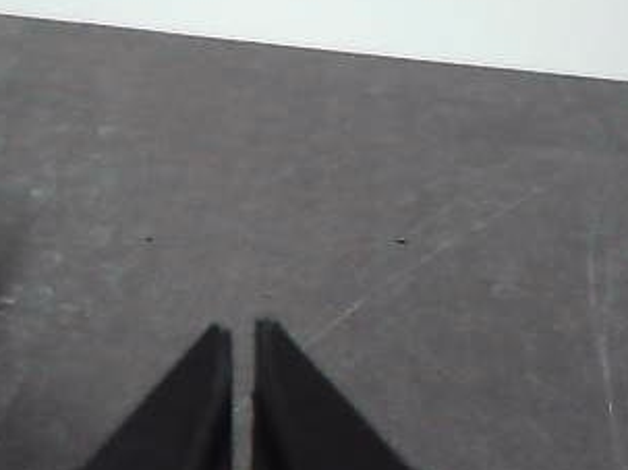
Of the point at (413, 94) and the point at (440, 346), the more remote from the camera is the point at (413, 94).
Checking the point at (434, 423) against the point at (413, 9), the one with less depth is the point at (434, 423).
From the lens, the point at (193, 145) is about 55 centimeters away.
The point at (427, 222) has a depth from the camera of 51 centimeters.
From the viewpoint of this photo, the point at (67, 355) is 37 centimeters away.
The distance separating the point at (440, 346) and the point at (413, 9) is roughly 39 centimeters.
